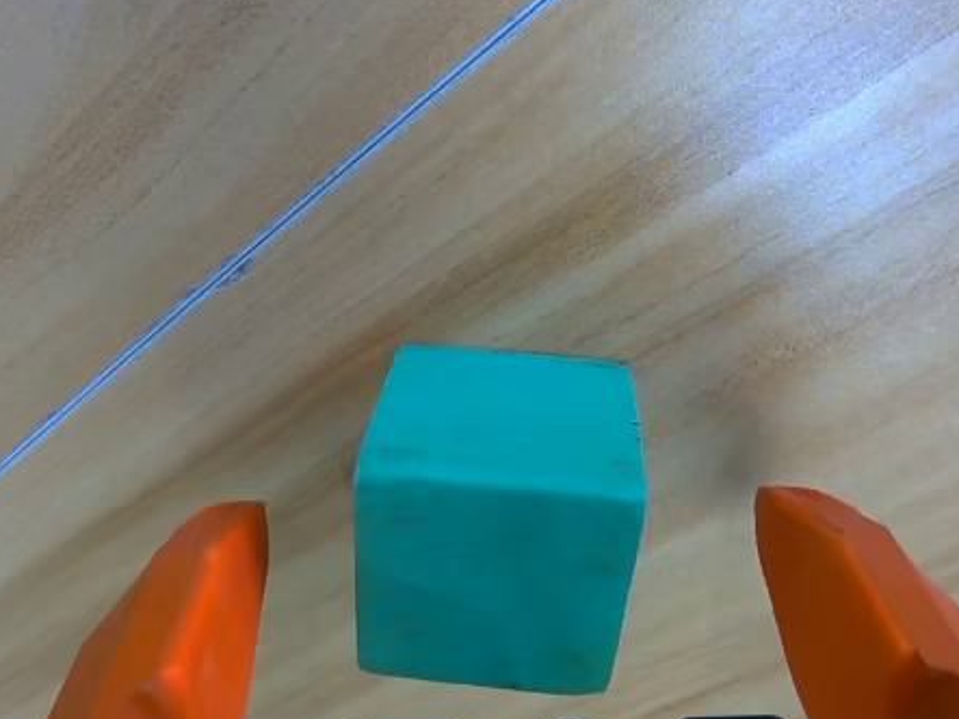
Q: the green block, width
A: Roughly 39 mm.
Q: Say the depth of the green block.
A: Roughly 118 mm.
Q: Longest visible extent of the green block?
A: Roughly 55 mm.
